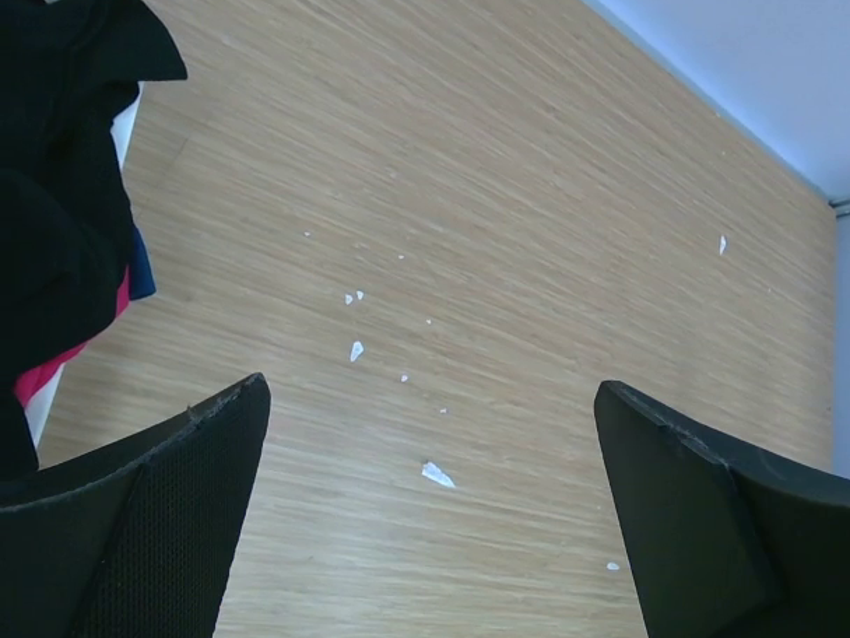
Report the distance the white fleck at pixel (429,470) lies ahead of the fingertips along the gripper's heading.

11.4 cm.

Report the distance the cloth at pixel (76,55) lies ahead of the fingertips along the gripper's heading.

17.6 cm.

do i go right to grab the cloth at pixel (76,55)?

No.

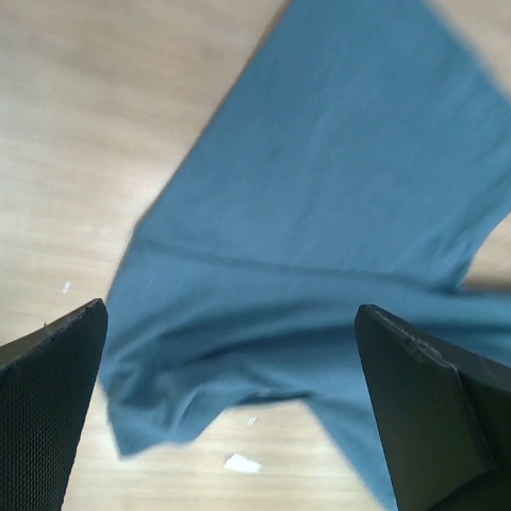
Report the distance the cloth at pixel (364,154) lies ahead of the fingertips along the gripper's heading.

12.4 cm.

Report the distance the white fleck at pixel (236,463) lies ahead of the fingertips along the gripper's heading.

1.2 cm.

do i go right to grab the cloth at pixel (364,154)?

Yes.

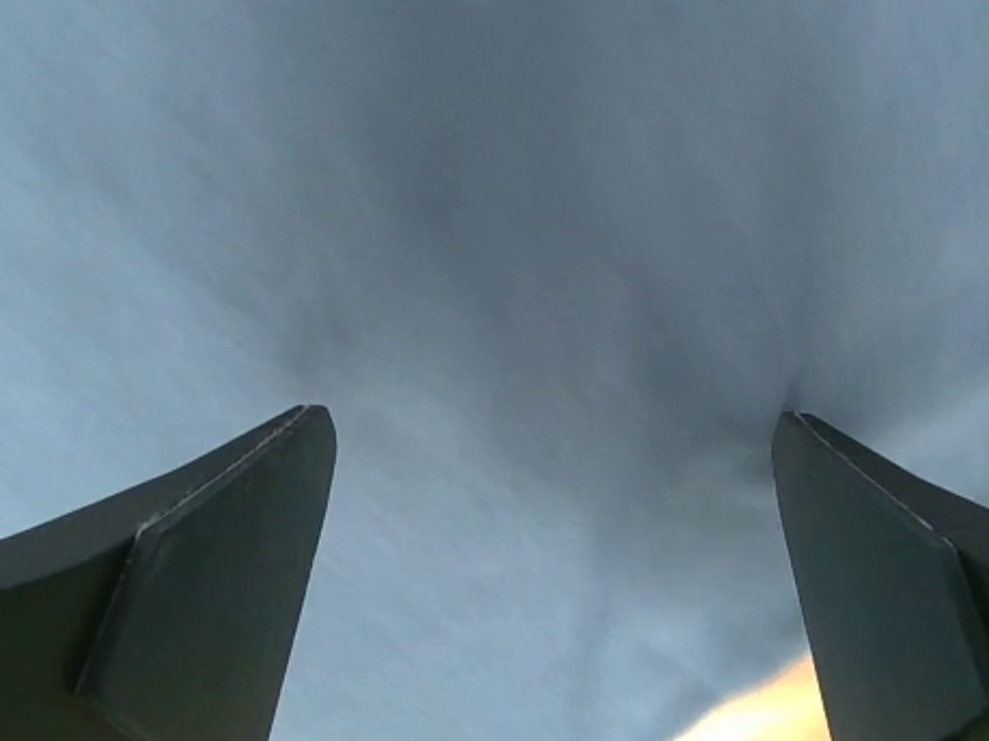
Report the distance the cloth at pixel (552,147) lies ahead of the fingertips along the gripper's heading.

2.9 cm.

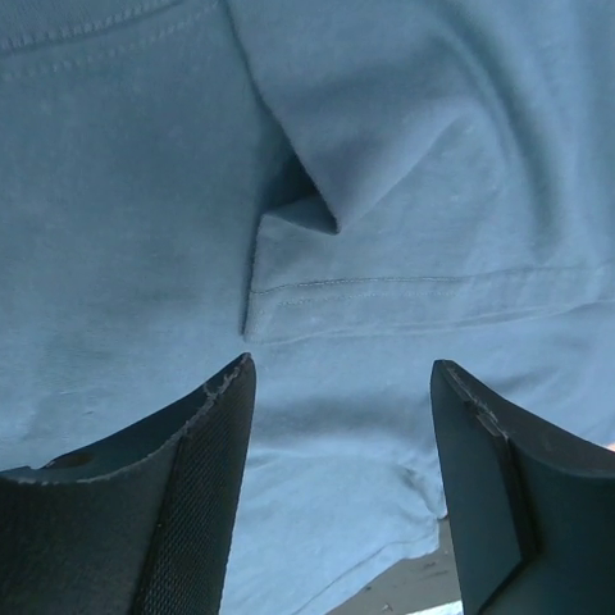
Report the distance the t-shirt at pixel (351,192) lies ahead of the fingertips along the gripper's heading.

3.9 cm.

